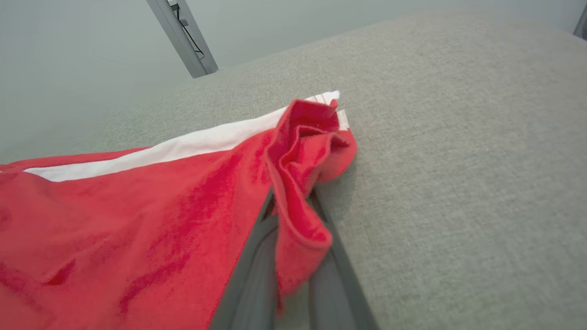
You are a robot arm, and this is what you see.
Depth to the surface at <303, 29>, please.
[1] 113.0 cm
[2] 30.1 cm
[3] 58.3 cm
[3]
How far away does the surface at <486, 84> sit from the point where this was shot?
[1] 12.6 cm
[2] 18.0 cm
[2]
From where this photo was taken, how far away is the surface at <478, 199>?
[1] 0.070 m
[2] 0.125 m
[2]
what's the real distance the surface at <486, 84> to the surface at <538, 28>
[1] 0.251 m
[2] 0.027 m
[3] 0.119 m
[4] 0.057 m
[3]
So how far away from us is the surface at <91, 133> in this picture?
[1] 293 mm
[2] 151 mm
[1]
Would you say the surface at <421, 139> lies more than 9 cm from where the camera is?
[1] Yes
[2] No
[1]
